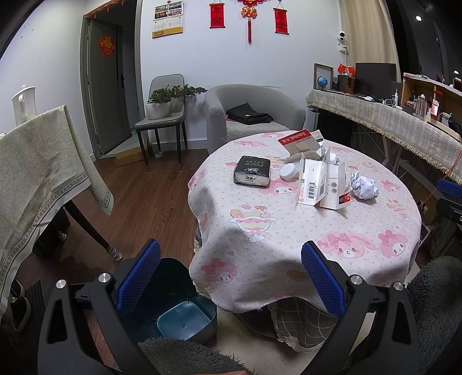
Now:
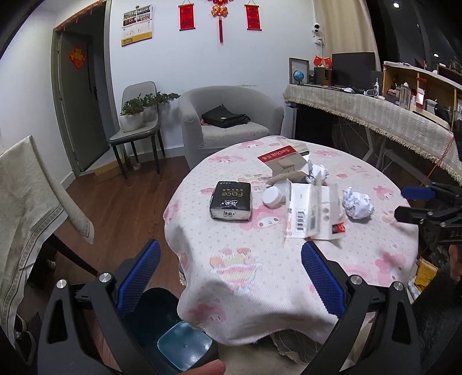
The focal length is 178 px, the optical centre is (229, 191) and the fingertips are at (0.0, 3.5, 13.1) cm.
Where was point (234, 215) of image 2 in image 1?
[254, 180]
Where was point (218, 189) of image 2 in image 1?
[242, 161]
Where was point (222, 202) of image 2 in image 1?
[245, 169]
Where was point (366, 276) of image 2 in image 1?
[369, 245]
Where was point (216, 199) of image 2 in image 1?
[239, 167]
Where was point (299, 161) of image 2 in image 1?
[314, 145]
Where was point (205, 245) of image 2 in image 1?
[227, 201]
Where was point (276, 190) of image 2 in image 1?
[292, 166]
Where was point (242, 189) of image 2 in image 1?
[263, 162]
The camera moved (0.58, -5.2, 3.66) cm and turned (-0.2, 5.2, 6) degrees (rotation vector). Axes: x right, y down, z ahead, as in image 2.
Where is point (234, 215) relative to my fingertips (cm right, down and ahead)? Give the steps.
Match in image 1: (254, 180)
Lens distortion: small
Without the rotation = (254, 180) rotated by (0.2, -5.2, -6) degrees = (236, 178)
Disparity in y = 178 - 215 = -37 px
Pixels from centre = 178 - 191 = -13 px
Depth = (focal length * move down - pixels from centre * move ahead) / disparity = (178 * (-5.2) - (-13) * 3.66) / (-37) = (-925.6 - (-47.58)) / (-37) = -878.02 / (-37) = 23.7 cm
Right of the camera = (x - centre x) * depth / focal length = (234 - 229) * 23.7 / 178 = 0.7 cm
Down from the camera = (y - centre y) * depth / focal length = (215 - 191) * 23.7 / 178 = 3.2 cm
From the fingertips = (right, down, depth) - fingertips = (0.7, 3.2, 23.7) - (0.0, 3.5, 13.1) = (0.7, -0.3, 10.6) cm
Between the fingers? no
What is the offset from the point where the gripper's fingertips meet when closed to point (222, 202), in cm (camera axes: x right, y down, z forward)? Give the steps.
Match in image 1: (245, 169)
Lens distortion: small
Without the rotation = (245, 169) rotated by (0.2, -5.2, -6) degrees = (226, 168)
Disparity in y = 168 - 202 = -34 px
Pixels from centre = 168 - 191 = -23 px
Depth = (focal length * move down - pixels from centre * move ahead) / disparity = (178 * (-5.2) - (-23) * 3.66) / (-34) = (-925.6 - (-84.18)) / (-34) = -841.42 / (-34) = 24.7 cm
Right of the camera = (x - centre x) * depth / focal length = (222 - 229) * 24.7 / 178 = -1.0 cm
Down from the camera = (y - centre y) * depth / focal length = (202 - 191) * 24.7 / 178 = 1.5 cm
From the fingertips = (right, down, depth) - fingertips = (-1.0, 1.5, 24.7) - (0.0, 3.5, 13.1) = (-1.0, -2.0, 11.6) cm
Between the fingers? no
